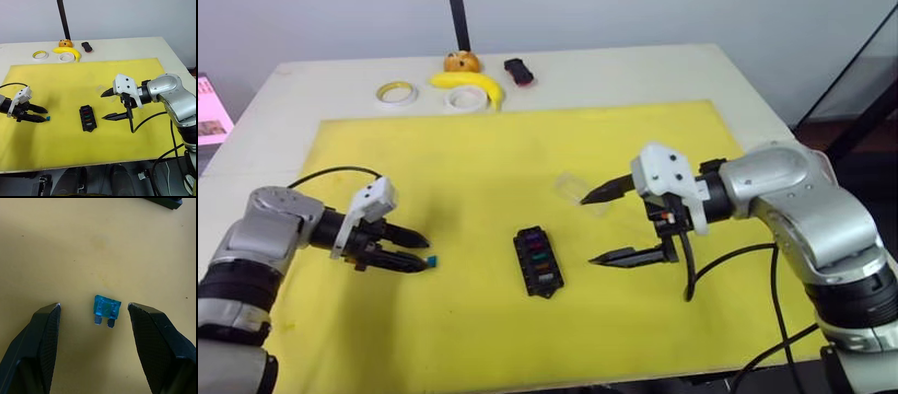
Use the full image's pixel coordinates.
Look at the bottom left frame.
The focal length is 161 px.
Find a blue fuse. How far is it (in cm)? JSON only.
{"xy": [105, 310], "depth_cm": 10.4}
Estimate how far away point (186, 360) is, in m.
0.056
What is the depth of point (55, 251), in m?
0.114
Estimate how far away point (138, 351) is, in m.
0.084
